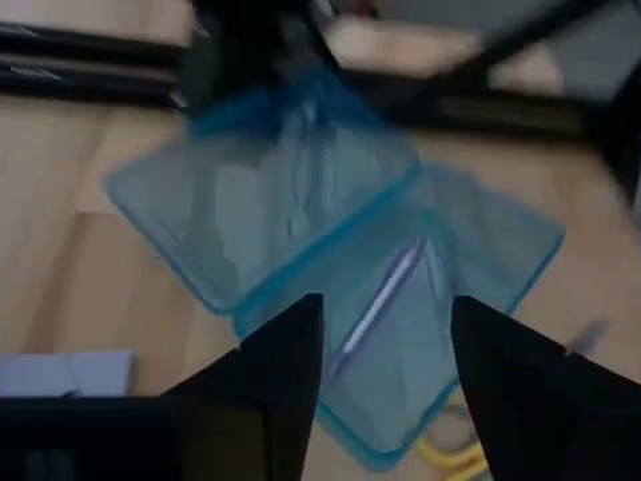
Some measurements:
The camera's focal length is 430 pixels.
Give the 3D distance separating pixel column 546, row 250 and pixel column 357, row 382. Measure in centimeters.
20.3 cm

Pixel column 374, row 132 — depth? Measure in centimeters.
40.1 cm

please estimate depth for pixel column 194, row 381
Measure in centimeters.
6.4 cm

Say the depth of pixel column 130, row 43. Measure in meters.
0.406 m

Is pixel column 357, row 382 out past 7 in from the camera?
yes

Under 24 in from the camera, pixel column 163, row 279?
yes

